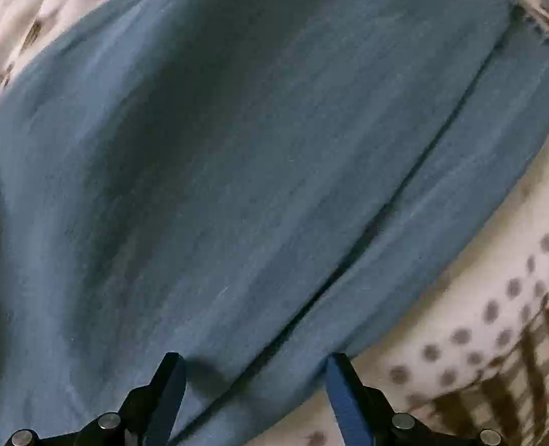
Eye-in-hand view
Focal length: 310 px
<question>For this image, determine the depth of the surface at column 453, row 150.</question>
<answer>The depth is 100 millimetres.</answer>
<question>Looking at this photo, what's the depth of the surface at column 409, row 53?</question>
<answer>Close to 102 millimetres.</answer>
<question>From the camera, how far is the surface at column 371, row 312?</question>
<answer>The camera is 97 millimetres from the surface at column 371, row 312.</answer>
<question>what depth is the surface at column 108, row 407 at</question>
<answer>Its depth is about 107 millimetres.</answer>
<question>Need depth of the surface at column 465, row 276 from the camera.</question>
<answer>Somewhere near 97 millimetres.</answer>
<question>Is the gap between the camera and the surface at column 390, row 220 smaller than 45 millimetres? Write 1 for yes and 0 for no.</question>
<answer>0</answer>
